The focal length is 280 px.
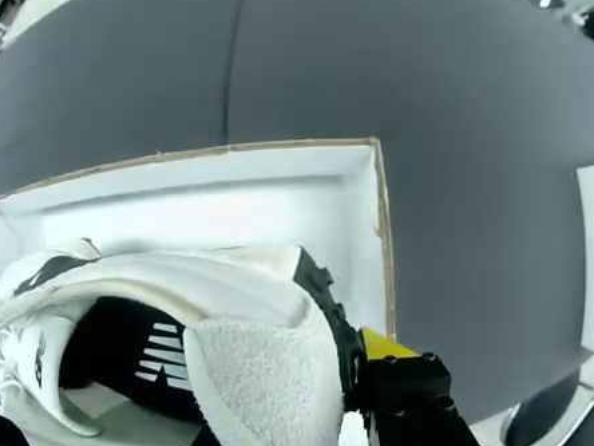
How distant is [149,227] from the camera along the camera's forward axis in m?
0.251

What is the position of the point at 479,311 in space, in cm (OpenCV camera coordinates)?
(19.9, 10.0, 25.4)

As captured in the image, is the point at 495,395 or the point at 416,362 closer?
the point at 416,362

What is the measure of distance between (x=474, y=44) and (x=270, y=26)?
0.254m

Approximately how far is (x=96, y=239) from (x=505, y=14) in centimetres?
63.0

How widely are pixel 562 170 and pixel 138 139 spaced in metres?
0.529

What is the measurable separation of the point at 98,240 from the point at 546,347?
58.9cm

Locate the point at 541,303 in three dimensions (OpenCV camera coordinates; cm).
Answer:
(31.4, 10.8, 25.5)

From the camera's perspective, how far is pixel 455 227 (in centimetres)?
25.4

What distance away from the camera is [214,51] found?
0.829 feet

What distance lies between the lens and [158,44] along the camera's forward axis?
25.2 centimetres

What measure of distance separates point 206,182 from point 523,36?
19.34 inches

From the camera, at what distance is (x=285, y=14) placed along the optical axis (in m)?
0.253

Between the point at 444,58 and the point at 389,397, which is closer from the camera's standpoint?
the point at 389,397

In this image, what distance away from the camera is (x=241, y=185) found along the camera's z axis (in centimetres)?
25.1

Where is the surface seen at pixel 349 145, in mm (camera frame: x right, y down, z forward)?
(29, -43, 151)

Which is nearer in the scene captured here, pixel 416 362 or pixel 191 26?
pixel 416 362

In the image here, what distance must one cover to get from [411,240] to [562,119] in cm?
32.7

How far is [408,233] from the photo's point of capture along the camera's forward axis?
25.4cm

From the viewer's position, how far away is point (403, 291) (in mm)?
253

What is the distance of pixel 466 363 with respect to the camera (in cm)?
25.4
